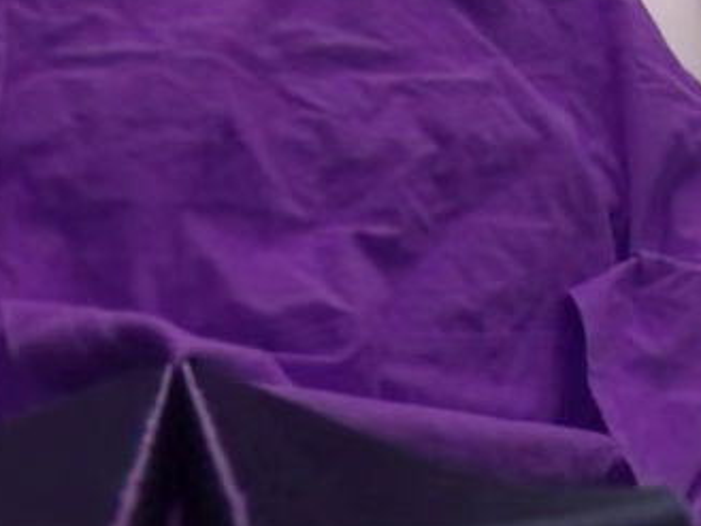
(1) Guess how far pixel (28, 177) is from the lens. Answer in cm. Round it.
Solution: roughly 23 cm
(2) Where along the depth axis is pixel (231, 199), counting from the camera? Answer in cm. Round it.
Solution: roughly 27 cm
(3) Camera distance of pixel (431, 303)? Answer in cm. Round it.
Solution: roughly 32 cm
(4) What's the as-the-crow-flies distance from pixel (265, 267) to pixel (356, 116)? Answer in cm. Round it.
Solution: roughly 9 cm
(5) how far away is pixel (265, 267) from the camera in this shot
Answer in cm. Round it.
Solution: roughly 28 cm
